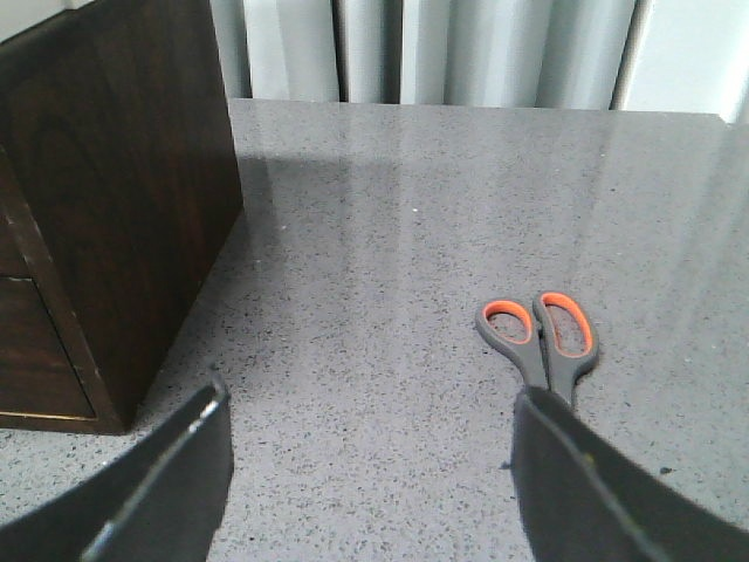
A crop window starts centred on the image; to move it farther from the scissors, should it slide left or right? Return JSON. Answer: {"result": "left"}
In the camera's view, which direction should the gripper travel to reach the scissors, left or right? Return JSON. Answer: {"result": "right"}
